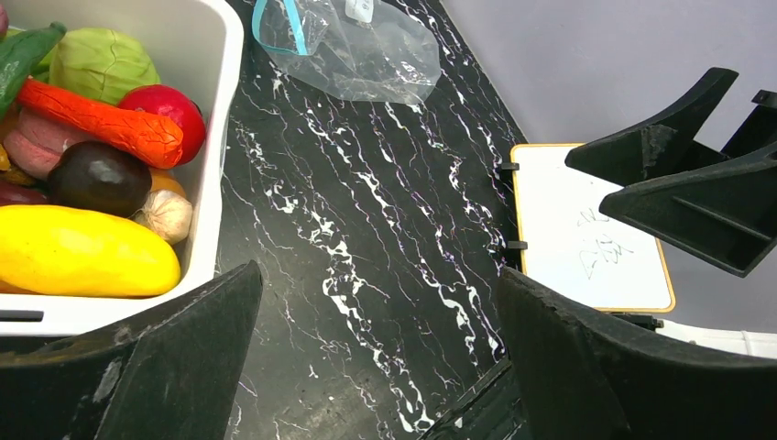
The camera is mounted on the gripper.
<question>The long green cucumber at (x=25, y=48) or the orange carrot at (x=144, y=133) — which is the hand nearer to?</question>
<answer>The orange carrot is nearest.</answer>
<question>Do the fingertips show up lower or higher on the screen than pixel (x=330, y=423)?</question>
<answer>In the photo, the fingertips appear higher than pixel (x=330, y=423).</answer>
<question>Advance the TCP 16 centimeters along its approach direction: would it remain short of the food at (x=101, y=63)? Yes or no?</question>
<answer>yes</answer>
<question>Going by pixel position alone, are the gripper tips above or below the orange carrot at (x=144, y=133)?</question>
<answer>In the 2D image, the gripper tips are below the orange carrot at (x=144, y=133).</answer>
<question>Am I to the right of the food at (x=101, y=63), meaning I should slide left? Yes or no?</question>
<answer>yes</answer>
